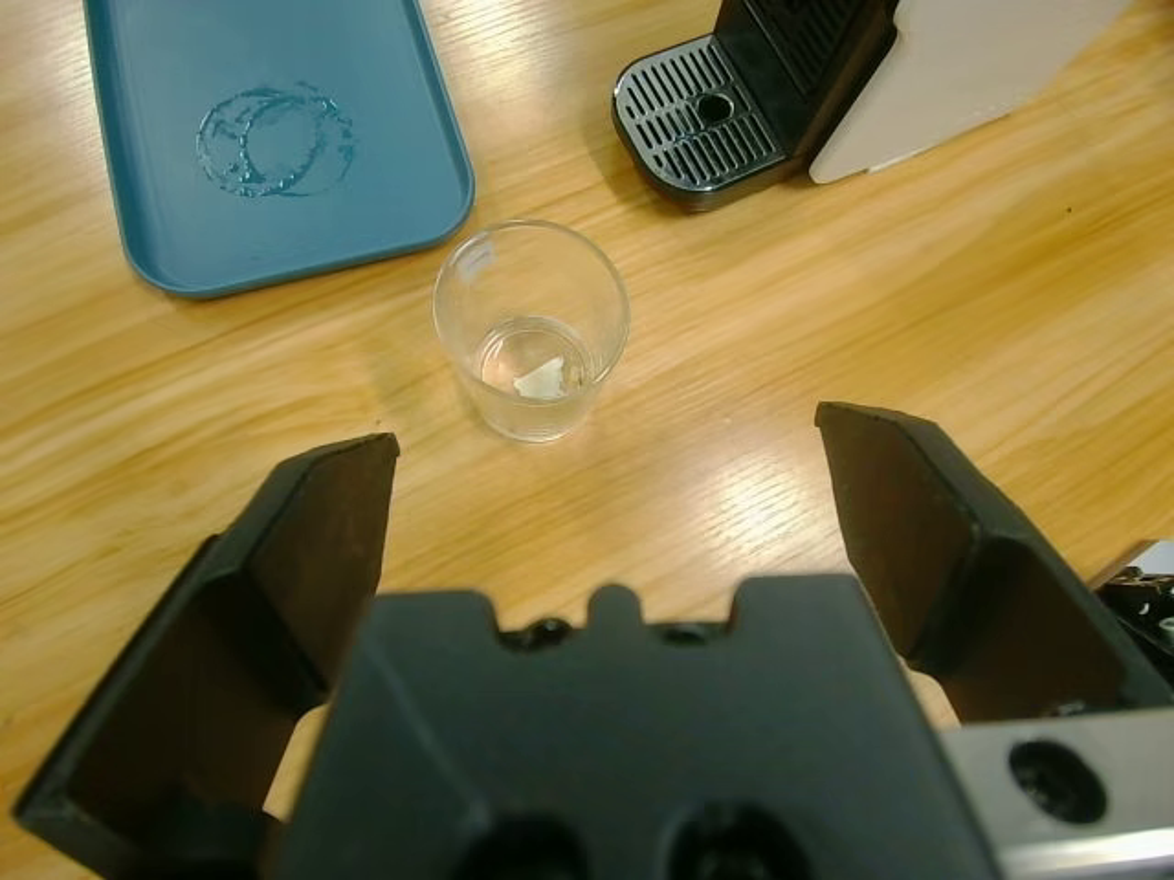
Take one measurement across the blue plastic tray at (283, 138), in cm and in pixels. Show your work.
Actual span: about 17.3 cm
Edges: (106, 155), (449, 100)
Apparent span = sqrt((449 - 106)^2 + (155 - 100)^2) = 347 px
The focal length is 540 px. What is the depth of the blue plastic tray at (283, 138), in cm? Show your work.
Distance from the camera = focal length * actual span / apparent span = 540 * 17.3 / 347 = 26.9 cm
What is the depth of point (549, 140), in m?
0.302
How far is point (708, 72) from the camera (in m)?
0.292
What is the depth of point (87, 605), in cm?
23.9
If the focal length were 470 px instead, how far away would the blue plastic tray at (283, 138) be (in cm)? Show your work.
Distance from the camera = focal length * actual span / apparent span = 470 * 17.3 / 347 = 23.4 cm
